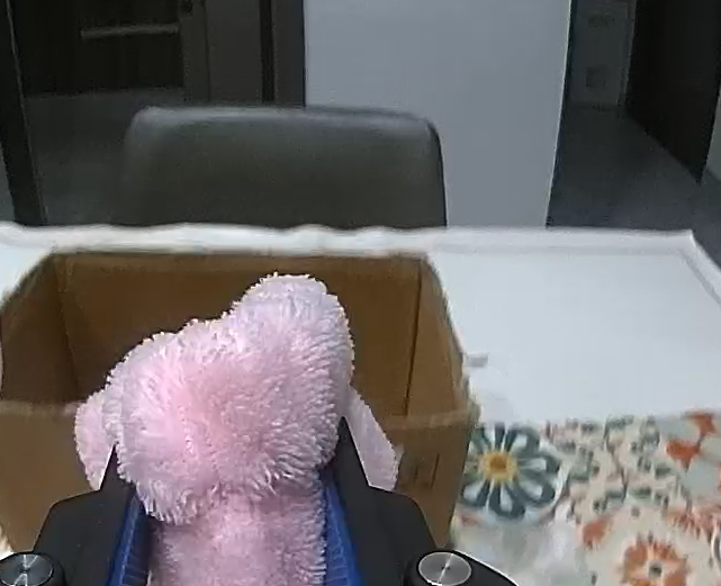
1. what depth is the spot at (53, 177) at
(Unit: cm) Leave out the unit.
243.6
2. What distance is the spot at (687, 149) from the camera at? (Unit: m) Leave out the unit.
2.830
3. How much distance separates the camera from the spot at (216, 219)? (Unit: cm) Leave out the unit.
74.5
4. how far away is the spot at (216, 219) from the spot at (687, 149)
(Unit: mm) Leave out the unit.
2712
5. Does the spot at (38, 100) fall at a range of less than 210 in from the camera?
yes
